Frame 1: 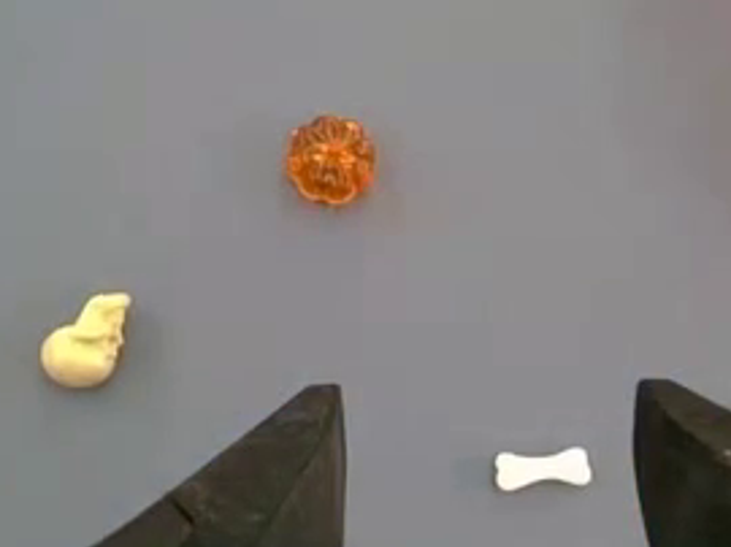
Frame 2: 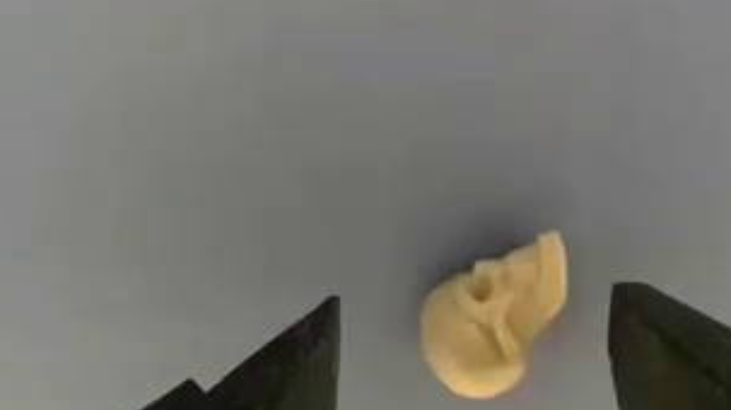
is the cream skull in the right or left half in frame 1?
left

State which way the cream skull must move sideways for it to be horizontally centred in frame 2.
left

